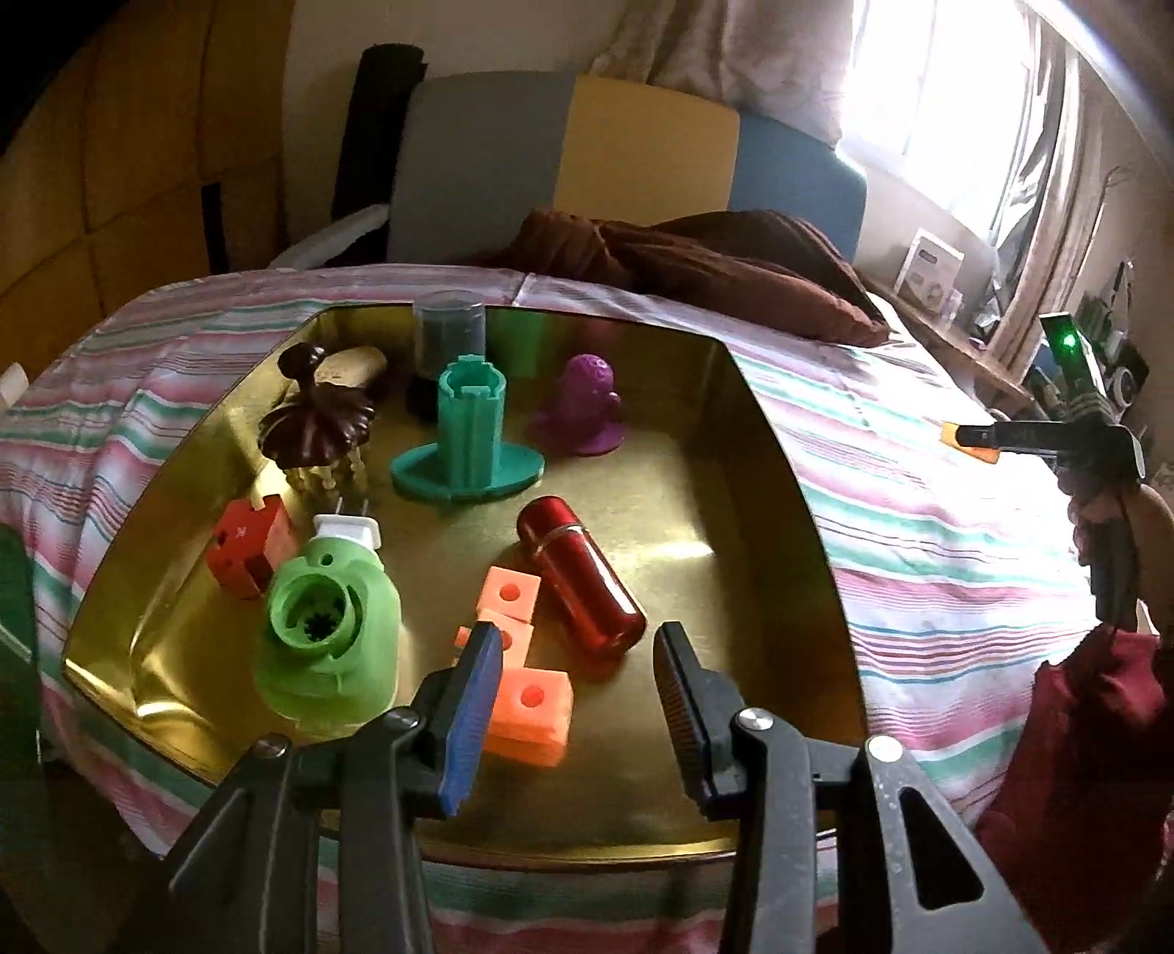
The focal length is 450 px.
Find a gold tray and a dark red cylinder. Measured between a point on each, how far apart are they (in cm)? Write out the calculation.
Gold tray: at (698, 514), depth ≈ 23.4 cm
Dark red cylinder: at (605, 617), depth ≈ 16.4 cm
Difference in the image plane ≈ 6.5 cm
Depth difference = 23.4 - 16.4 = 7.0 cm
Total distance = sqrt(difference in the image plane^2 + depth difference^2) = sqrt(6.5^2 + 7.0^2) = 9.6 cm
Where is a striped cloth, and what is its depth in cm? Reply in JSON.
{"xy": [960, 581], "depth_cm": 24.3}
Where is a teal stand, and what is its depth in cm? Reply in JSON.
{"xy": [470, 465], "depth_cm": 20.2}
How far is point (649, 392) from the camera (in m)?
0.30
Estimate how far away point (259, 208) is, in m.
0.82
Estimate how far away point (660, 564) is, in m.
0.21
